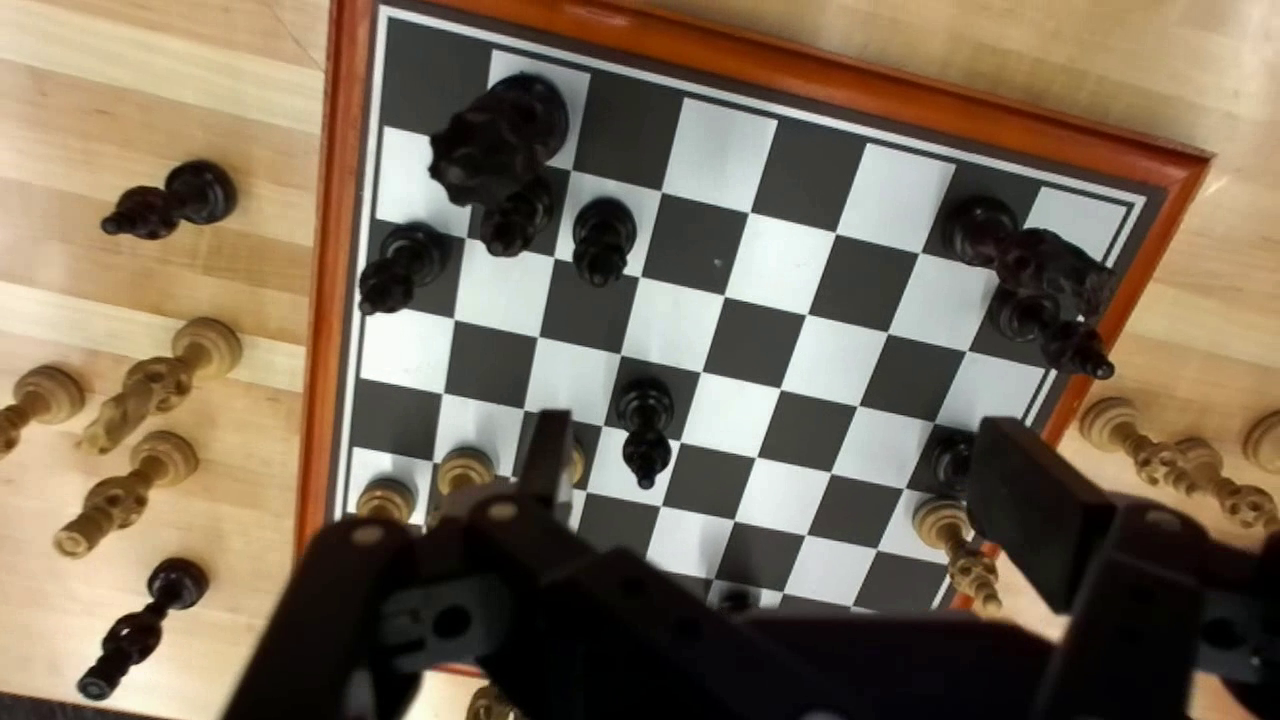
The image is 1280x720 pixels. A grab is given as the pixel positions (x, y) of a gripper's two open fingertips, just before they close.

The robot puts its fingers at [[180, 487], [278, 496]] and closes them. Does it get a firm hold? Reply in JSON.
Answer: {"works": false, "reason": "misses"}

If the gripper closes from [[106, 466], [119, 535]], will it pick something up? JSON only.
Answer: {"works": true}

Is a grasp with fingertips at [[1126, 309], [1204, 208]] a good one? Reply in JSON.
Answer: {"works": false, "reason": "misses"}

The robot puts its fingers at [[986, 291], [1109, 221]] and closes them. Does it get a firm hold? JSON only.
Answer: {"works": true}

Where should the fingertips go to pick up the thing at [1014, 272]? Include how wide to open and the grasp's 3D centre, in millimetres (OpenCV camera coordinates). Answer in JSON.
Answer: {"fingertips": [[1008, 309], [1084, 212]], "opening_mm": 41, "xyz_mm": [147, -36, 268]}

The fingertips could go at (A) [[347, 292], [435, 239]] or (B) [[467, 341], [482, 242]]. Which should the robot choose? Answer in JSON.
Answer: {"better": "A", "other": "misses"}

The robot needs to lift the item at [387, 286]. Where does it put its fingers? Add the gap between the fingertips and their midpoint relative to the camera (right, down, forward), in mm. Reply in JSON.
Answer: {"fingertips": [[392, 328], [398, 226]], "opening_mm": 43, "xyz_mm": [-97, -32, 291]}

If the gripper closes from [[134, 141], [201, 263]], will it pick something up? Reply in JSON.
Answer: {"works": true}

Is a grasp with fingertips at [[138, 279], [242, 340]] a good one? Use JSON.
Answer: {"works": false, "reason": "misses"}

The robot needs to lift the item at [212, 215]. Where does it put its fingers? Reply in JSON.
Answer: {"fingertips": [[123, 161], [197, 248]]}

